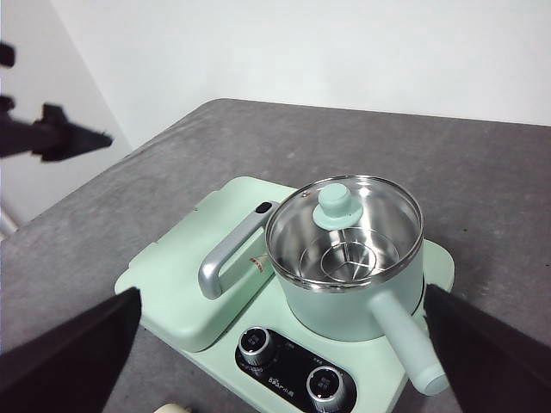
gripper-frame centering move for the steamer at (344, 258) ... right 7 cm, then down 13 cm
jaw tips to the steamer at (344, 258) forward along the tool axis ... 26 cm
